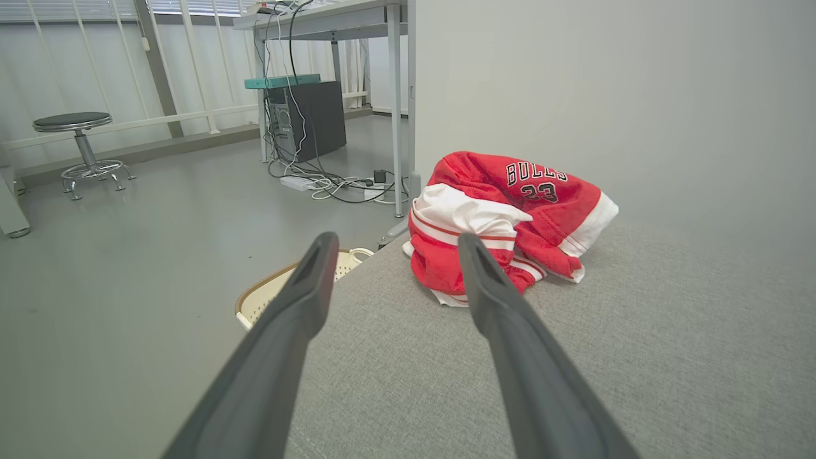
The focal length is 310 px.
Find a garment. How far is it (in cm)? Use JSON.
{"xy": [537, 212], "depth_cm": 33.2}
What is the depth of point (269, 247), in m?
1.126
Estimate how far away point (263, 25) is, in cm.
141.6
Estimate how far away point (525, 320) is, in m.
0.070
